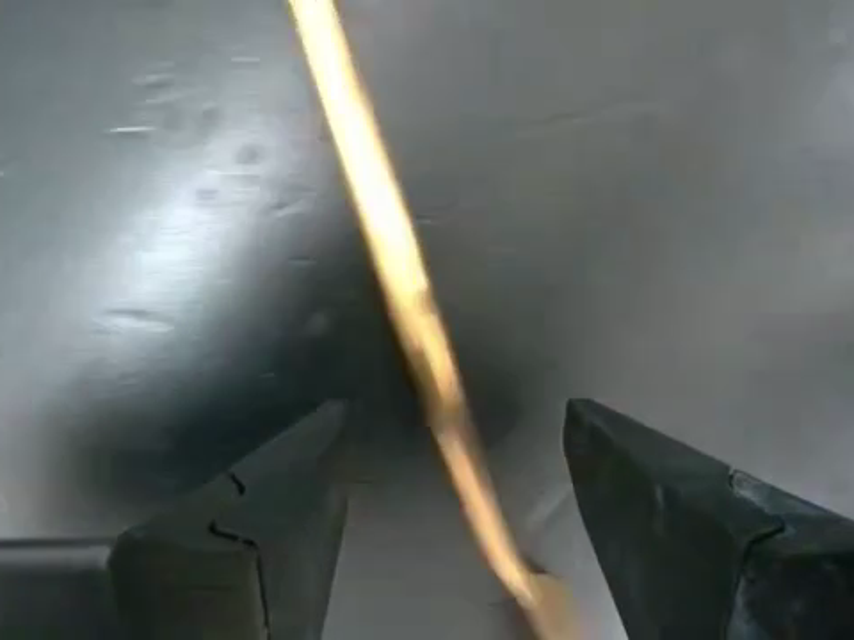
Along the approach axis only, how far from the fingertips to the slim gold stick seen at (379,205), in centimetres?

1.2 cm

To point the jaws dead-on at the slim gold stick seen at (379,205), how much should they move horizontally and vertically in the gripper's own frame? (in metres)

0.015 m to the left / 0.040 m up

